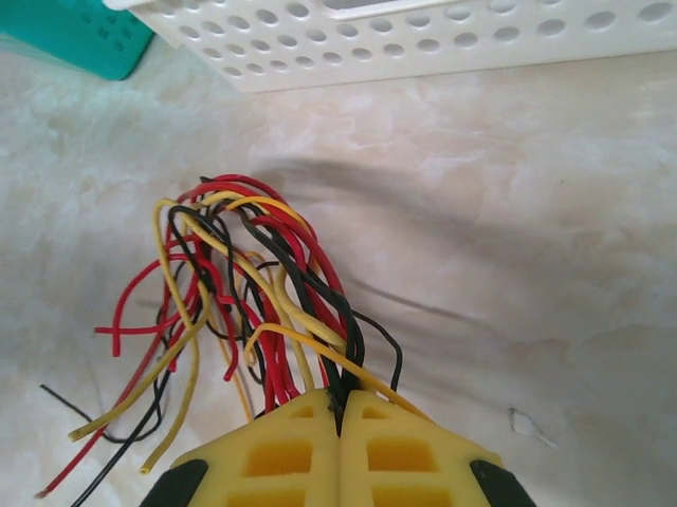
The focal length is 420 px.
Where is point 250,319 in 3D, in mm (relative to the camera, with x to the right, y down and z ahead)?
(-38, 26, 178)

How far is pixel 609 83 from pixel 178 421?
229 mm

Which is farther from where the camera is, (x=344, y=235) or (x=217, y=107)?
(x=217, y=107)

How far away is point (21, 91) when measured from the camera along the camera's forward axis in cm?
37.4

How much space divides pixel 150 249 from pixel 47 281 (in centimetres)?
9.6

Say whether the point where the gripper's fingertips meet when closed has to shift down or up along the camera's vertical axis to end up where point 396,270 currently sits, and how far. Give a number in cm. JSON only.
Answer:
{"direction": "up", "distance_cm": 3.0}

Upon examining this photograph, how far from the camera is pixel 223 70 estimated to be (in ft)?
0.70

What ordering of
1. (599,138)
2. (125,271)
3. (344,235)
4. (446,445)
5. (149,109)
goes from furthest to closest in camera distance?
(149,109)
(125,271)
(344,235)
(599,138)
(446,445)

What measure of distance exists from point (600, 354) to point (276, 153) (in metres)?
0.17

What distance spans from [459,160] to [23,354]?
11.30 inches

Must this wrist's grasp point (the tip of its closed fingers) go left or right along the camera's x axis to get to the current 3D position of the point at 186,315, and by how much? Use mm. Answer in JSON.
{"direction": "left", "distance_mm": 70}

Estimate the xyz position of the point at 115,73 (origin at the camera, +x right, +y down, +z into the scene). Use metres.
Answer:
(-0.157, -0.130, 0.290)

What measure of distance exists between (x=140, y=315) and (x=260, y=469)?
0.606 ft

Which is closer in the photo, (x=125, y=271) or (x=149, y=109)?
(x=125, y=271)

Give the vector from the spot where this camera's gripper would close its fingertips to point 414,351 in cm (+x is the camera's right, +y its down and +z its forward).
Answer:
(2.8, 0.0, 6.6)

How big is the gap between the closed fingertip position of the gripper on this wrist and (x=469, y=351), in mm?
74

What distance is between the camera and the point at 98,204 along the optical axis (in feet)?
0.90

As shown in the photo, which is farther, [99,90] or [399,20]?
[99,90]

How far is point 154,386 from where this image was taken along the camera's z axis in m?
0.21

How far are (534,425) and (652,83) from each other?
12.8 cm

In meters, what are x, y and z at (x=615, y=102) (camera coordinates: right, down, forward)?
(0.102, -0.057, 0.152)

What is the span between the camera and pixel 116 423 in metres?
0.21

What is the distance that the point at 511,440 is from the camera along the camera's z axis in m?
0.14

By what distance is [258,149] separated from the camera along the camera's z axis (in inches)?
8.81

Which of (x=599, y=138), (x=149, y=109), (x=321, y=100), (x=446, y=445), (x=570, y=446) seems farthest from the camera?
(x=149, y=109)

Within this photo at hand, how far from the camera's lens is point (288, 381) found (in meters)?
0.14

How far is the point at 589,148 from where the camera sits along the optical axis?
15.1cm
